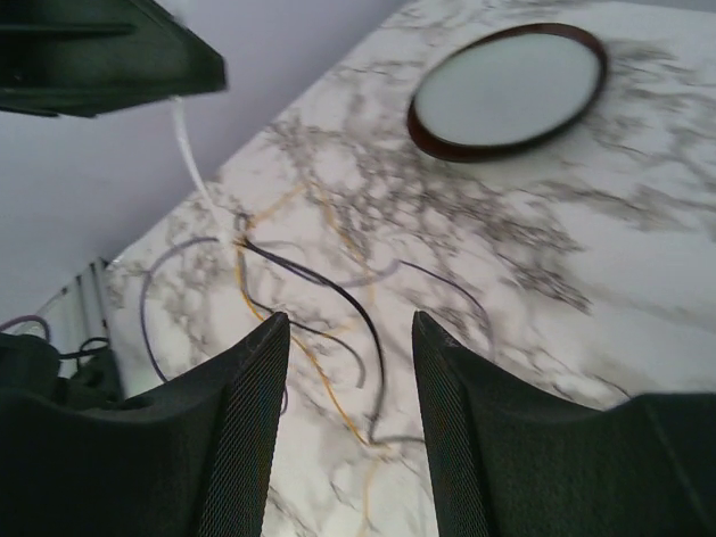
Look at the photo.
Between the surface at column 545, row 62 and the surface at column 290, row 438, the nearer to the camera turns out to be the surface at column 290, row 438.
Comparing the surface at column 493, row 365 with the surface at column 375, row 435, the nearer to the camera is the surface at column 493, row 365.
The surface at column 444, row 237 sits forty-two centimetres from the camera.
Comparing the surface at column 562, row 148 and the surface at column 142, row 186, the smaller distance from the camera belongs to the surface at column 562, row 148.
The surface at column 375, row 435 and the surface at column 290, row 438 sit about eight centimetres from each other.
